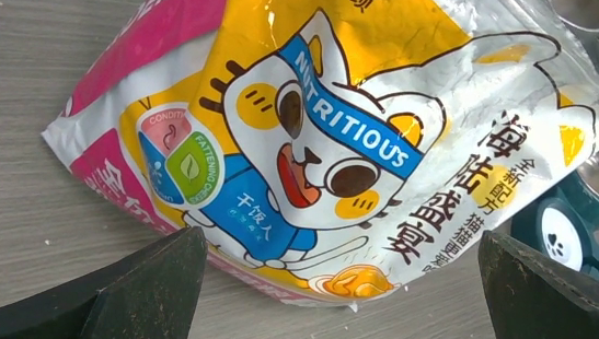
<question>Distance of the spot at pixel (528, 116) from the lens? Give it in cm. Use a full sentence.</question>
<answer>The distance between the lens and the spot at pixel (528, 116) is 22.5 cm.</answer>
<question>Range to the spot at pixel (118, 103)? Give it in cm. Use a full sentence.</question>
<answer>In this image, the depth of the spot at pixel (118, 103) is roughly 27.6 cm.</answer>
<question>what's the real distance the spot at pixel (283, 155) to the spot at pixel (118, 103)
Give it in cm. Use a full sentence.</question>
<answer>The vector from the spot at pixel (283, 155) to the spot at pixel (118, 103) has a length of 10.8 cm.</answer>
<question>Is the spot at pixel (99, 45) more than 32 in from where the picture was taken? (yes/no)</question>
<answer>no</answer>
